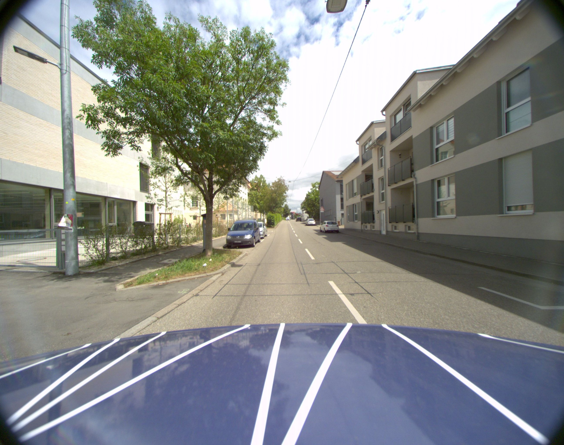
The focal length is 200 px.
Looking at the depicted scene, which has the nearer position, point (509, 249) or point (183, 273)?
point (183, 273)

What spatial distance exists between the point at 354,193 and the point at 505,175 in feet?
54.1

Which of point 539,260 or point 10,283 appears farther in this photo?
point 539,260

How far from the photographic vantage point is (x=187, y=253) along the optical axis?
10302mm

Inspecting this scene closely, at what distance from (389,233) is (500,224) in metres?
8.26

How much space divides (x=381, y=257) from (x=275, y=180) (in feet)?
112

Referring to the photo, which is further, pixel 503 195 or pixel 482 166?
pixel 482 166

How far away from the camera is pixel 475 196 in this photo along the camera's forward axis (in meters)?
8.37

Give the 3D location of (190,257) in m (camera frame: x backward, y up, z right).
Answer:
(-9.38, -1.55, -4.37)

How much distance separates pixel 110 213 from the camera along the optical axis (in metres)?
17.2

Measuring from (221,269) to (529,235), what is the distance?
408 inches

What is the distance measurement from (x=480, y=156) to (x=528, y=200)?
243 cm

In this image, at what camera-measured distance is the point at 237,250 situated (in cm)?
1225

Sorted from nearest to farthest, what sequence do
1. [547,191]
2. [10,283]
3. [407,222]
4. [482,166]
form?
[10,283] → [547,191] → [482,166] → [407,222]

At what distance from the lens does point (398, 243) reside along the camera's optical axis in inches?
480

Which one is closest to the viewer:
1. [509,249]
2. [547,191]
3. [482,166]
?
[547,191]

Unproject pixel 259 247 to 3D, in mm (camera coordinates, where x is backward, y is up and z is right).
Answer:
(-12969, -1501, -1553)

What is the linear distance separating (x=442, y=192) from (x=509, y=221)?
3.94 metres

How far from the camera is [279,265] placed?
7.63 m

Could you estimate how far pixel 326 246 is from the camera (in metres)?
12.5

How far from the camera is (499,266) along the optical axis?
6.47 metres

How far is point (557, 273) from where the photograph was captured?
551cm

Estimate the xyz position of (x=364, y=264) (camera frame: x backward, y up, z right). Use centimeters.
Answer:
(-746, -150, 305)
